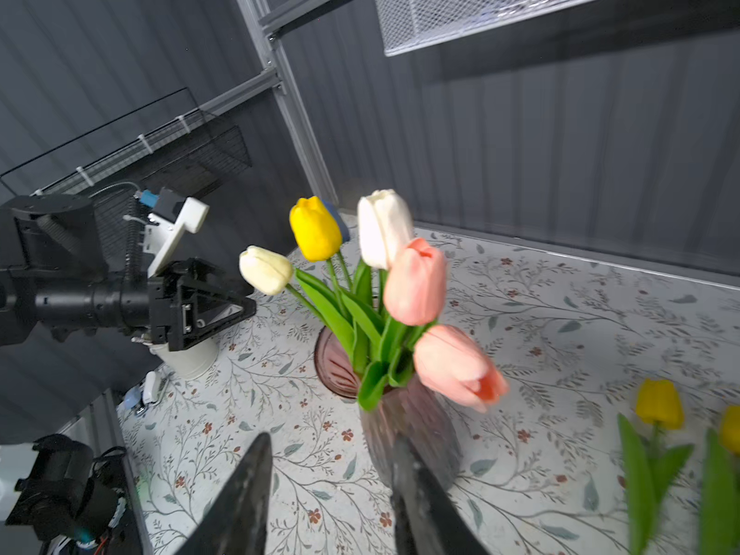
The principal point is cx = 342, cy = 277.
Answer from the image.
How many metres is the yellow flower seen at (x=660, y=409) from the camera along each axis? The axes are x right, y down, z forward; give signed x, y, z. (0.317, 0.124, 0.302)
